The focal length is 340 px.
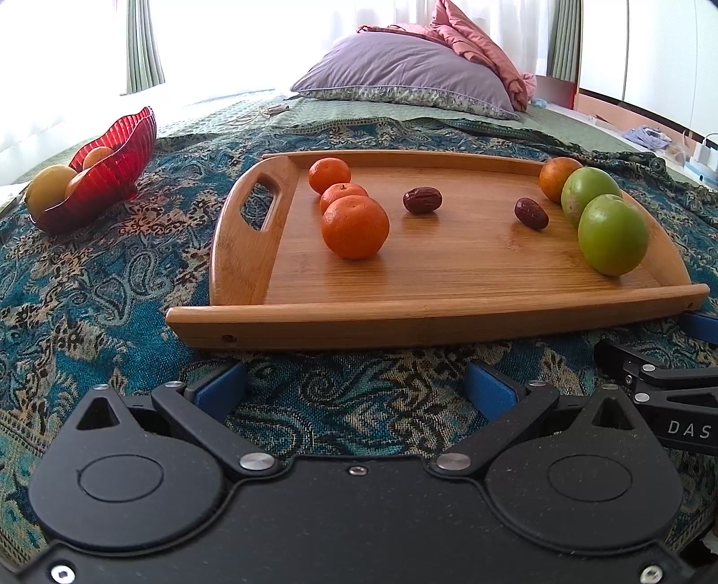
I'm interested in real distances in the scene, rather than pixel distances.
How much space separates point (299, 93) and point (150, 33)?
100.4cm

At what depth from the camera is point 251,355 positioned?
0.152 m

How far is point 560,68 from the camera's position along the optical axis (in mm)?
1258

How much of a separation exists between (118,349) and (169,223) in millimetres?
158

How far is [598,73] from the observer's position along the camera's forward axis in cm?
104.4

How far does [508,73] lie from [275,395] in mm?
1127

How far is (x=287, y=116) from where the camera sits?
0.688 m

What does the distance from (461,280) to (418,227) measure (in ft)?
0.208

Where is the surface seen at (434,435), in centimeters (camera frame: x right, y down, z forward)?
(3.0, 6.0, 12.0)

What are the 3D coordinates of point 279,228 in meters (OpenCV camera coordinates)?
(-0.056, -0.039, 0.234)

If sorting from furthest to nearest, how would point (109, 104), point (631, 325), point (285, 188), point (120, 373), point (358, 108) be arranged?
point (109, 104)
point (358, 108)
point (285, 188)
point (631, 325)
point (120, 373)

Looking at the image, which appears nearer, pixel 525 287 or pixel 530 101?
pixel 525 287

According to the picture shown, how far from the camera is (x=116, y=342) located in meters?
0.148

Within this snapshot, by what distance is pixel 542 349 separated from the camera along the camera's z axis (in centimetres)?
15.2

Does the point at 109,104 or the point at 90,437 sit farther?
the point at 109,104

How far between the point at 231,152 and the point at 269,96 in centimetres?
82.9

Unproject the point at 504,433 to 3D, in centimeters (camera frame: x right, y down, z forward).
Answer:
(3.4, 3.5, 6.7)

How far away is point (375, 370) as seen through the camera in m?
0.147

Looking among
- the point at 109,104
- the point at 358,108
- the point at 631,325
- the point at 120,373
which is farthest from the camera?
the point at 109,104

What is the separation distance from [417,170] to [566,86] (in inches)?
68.82

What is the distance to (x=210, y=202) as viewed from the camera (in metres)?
0.288

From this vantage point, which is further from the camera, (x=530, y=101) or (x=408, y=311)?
(x=530, y=101)

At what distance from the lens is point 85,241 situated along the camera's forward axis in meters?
0.261
